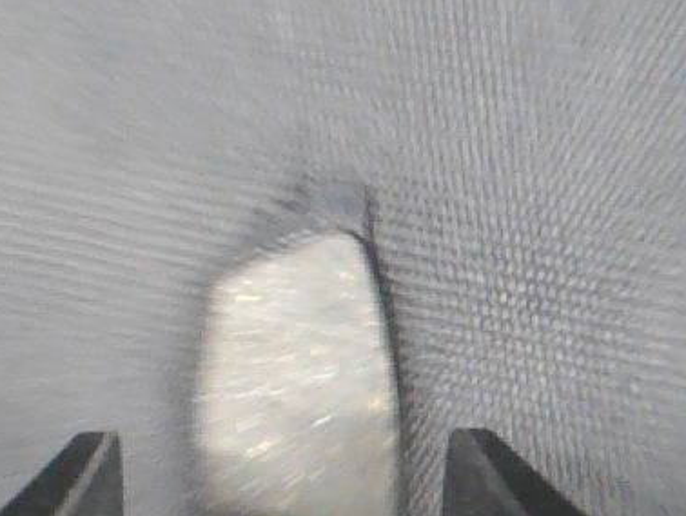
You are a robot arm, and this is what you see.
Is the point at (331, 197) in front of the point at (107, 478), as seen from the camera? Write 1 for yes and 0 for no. 0
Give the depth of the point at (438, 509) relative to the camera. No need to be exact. ~18 centimeters
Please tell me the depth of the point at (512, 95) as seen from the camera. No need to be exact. ~17 centimeters
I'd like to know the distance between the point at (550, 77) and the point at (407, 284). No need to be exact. ~5 centimeters
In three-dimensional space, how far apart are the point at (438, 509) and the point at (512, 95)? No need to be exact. ~8 centimeters
